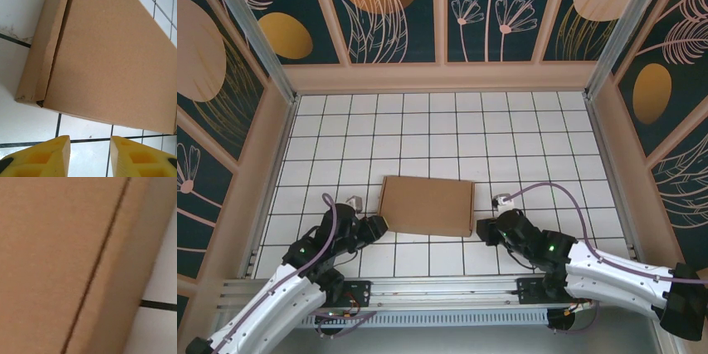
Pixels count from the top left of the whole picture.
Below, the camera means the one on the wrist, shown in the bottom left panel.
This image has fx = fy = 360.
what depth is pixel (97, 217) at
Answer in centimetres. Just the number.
16.2
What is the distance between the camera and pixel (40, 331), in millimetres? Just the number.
146
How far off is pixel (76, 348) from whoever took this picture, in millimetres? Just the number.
139
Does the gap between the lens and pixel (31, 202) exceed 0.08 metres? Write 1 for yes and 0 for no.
1
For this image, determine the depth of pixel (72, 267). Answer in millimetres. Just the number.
154
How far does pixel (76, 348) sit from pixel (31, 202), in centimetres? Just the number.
7.7
